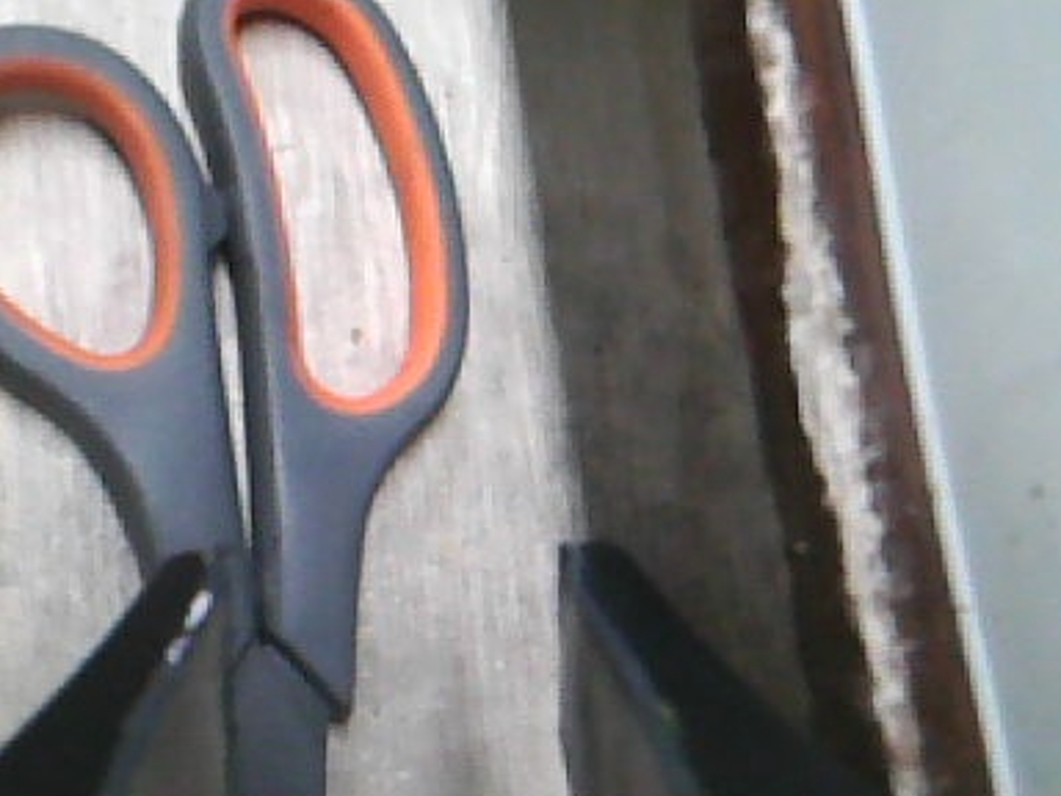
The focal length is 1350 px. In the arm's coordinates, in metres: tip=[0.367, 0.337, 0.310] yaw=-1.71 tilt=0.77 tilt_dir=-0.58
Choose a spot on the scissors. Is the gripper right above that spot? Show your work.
Scissors: pixel (291, 529)
Where the gripper would land: (220, 678)
Error right in the picture ≈ 0.007 m
Error up in the picture ≈ 0.018 m
Picture right, in the arm's axes = (cos(yaw), sin(yaw)) = (cos(-1.71), sin(-1.71)) = (-0.139, -0.990)
Picture up, in the arm's axes = (-sin(yaw), cos(yaw)) = (0.990, -0.139)
Move = error right × picture right + error up × picture up = 0.007 × (-0.139, -0.990) + 0.018 × (0.990, -0.139) = (0.017, -0.009) m
New position = tip + move = (0.367, 0.337) + (0.017, -0.009) = (0.384, 0.328) m
Length of the move = √(0.017² + (-0.009)²) = 0.019 m
Lined up (within 0.02 m)? 0.019 < 0.02, so yes
